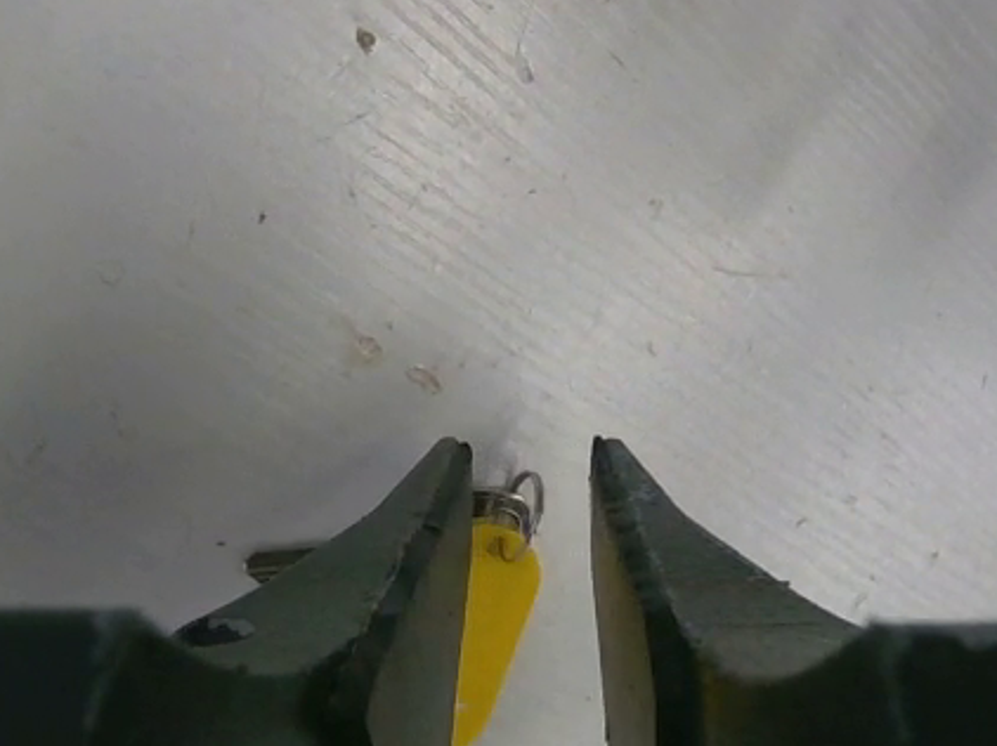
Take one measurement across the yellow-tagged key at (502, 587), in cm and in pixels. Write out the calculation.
Actual size: about 4.7 cm
Endpoints: (490, 717), (513, 480)
Size in the image = sqrt((513 - 490)^2 + (717 - 480)^2) = 238 px
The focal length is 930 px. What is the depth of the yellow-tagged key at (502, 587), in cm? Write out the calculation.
Depth = focal length * actual size / size in the image = 930 * 4.7 / 238 = 18.4 cm
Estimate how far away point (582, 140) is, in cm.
17.2
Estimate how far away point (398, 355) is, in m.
0.168
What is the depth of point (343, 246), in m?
0.163
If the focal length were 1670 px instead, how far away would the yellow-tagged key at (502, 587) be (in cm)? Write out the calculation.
Depth = focal length * actual size / size in the image = 1670 * 4.7 / 238 = 33.0 cm
